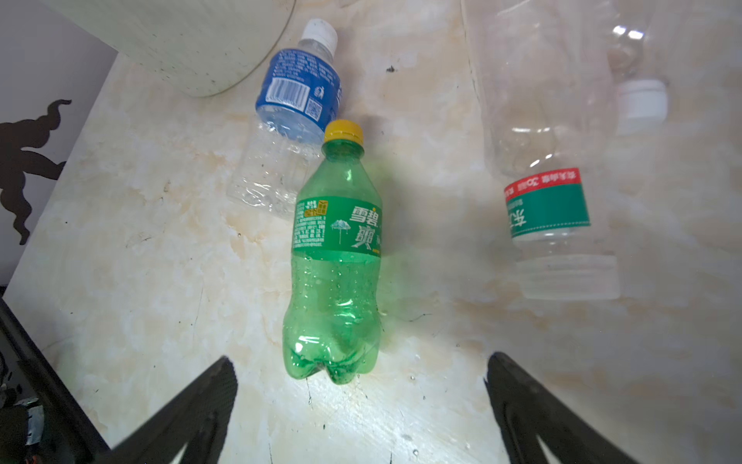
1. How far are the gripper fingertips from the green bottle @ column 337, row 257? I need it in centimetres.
Something like 6.6 centimetres.
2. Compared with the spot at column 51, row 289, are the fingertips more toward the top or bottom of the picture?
The fingertips are closer to the bottom edge than the spot at column 51, row 289.
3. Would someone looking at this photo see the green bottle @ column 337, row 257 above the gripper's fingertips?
Yes.
